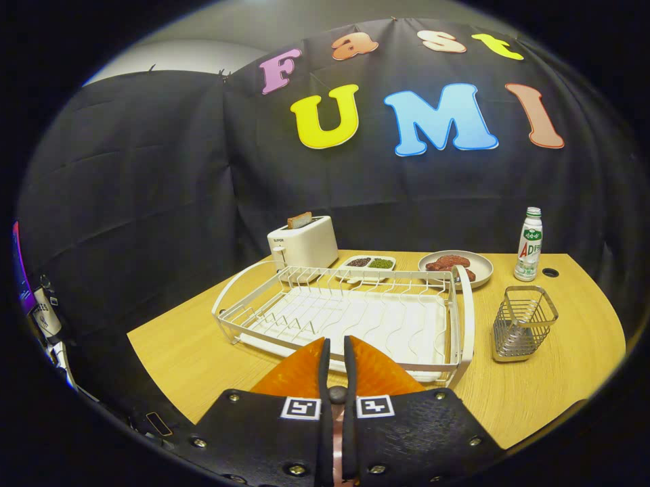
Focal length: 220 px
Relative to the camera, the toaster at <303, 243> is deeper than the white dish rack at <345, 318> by 0.18 metres.
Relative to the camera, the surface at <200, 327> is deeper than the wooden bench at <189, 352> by 0.10 metres.
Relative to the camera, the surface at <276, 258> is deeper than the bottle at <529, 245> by 0.25 metres.
